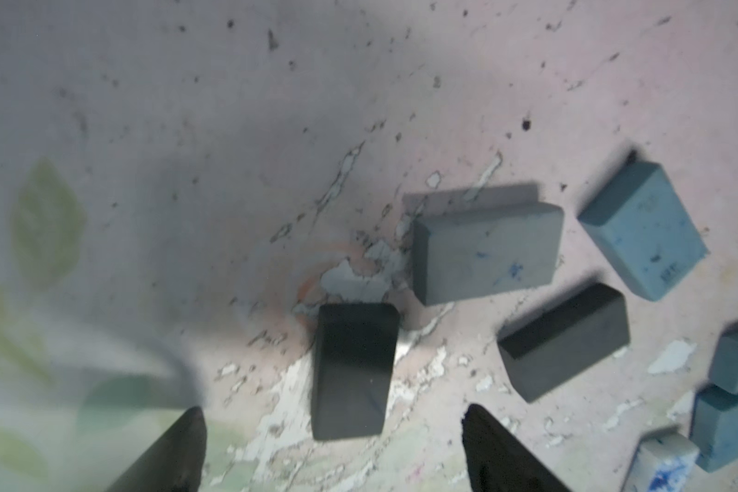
If the grey eraser @ 481,253 were turned to face away from the blue eraser @ 635,221, which way would it face in the image, left or right?

left

Which of the blue eraser @ 635,221 or the grey eraser @ 481,253 would come nearer the other if slid leftward in the camera's view?

the blue eraser

Scanning this photo from bottom to top, which of the dark eraser @ 580,331 or the blue eraser @ 635,221 do you reach last?

the blue eraser

If your eyes travel up the frame, which of the grey eraser @ 481,253 or the dark eraser @ 580,331 is the final one they meet?

the grey eraser

If the camera turned away from the dark eraser @ 580,331 by mistake, from which edge of the view would the dark eraser @ 580,331 leave, left or right?

right

